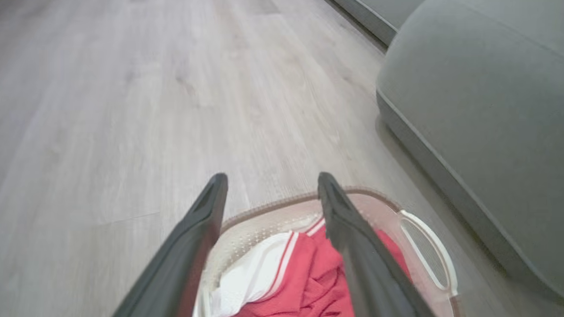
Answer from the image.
What distance is the spot at (344, 143) from the camera at? ~62.3cm.
Camera distance of the spot at (325, 17)? ~112.1cm.
Let me know the depth of the basket at (428, 253). ~30.6cm.
Please report the distance between the lens and the clothing at (303, 281). ~32.2cm.
Looking at this photo, is the spot at (340, 58) or the spot at (474, 217) farther from where the picture was taken? The spot at (340, 58).
